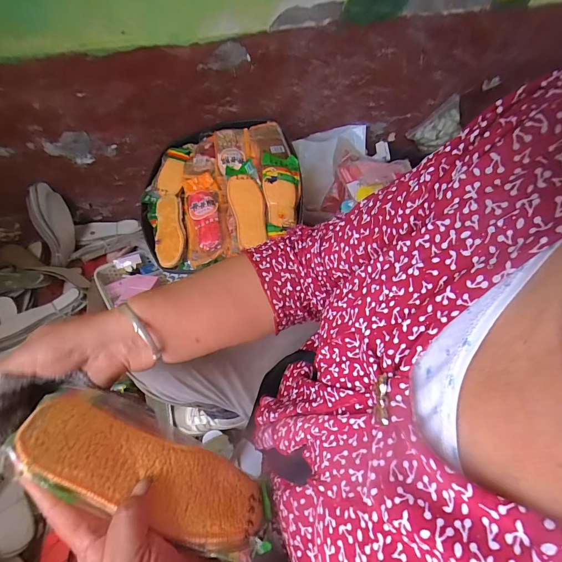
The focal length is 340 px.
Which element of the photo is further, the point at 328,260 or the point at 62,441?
the point at 328,260

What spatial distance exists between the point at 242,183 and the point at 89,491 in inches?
24.59

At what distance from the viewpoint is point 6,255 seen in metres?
1.033

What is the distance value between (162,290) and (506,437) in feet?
0.877

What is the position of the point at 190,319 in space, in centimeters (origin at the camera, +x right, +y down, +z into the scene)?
(-8.2, 3.5, 30.6)

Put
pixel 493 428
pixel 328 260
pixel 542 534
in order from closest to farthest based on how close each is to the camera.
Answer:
pixel 542 534, pixel 493 428, pixel 328 260

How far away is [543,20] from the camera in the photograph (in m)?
1.127

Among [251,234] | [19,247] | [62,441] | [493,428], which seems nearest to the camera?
[493,428]

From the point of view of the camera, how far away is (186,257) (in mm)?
714

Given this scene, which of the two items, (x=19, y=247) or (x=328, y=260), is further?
(x=19, y=247)

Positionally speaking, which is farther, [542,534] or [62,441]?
[62,441]

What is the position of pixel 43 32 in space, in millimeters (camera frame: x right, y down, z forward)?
(-565, -590, 797)

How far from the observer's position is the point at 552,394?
14.7 cm

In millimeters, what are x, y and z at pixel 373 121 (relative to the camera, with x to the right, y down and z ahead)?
(333, -577, 1209)

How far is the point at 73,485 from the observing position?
22.9cm

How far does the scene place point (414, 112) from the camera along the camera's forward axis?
1.252 metres

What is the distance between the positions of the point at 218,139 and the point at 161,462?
29.58 inches

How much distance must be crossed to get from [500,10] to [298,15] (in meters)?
0.697

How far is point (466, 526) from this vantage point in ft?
0.514

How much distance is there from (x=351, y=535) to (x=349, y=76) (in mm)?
1158

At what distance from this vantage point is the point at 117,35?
31.28 inches

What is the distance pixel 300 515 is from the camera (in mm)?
276

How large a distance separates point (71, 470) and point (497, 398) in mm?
269
